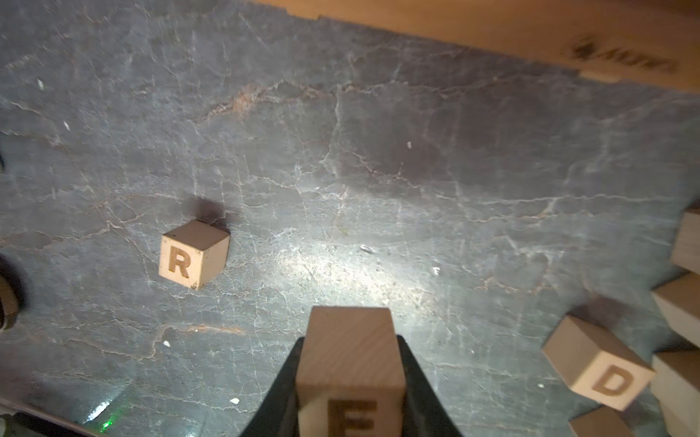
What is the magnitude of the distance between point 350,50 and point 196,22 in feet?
0.32

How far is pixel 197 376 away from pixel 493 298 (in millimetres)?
261

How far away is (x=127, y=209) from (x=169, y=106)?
0.286 ft

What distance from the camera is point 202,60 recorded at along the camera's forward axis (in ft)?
0.51

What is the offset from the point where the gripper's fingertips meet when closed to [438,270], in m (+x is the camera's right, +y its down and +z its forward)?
(0.062, -0.015, 0.070)

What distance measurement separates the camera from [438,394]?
0.630ft

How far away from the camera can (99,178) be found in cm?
18.9

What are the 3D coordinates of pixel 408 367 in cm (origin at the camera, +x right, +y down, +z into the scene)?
(1.9, 4.4, 7.5)

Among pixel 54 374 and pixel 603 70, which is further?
pixel 54 374

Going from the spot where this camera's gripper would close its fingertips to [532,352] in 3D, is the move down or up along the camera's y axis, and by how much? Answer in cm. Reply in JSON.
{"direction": "down", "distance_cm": 4.0}

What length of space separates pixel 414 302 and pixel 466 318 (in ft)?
0.12

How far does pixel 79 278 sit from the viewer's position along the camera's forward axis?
0.720ft

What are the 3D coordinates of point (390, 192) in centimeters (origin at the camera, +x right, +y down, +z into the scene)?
(2.8, -1.3, 15.7)

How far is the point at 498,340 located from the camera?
6.78 inches

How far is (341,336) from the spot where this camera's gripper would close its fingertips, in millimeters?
18

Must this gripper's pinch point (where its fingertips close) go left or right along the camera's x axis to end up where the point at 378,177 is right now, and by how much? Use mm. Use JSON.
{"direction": "right", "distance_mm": 20}

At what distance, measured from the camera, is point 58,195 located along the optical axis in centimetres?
19.9

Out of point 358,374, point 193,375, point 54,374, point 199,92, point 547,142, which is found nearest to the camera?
point 358,374

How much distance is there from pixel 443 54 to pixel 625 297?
17.7 centimetres

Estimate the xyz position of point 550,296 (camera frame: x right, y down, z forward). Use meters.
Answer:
(0.132, 0.050, 0.158)

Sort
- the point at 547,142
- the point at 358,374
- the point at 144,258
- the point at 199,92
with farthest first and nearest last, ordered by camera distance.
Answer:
the point at 144,258
the point at 199,92
the point at 547,142
the point at 358,374

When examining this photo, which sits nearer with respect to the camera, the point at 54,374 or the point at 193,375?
the point at 193,375

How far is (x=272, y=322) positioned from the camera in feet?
0.65

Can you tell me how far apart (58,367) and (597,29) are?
46.9cm

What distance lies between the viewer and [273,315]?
0.20 metres

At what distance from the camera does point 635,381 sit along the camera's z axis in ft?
0.44

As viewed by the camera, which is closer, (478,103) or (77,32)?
(478,103)
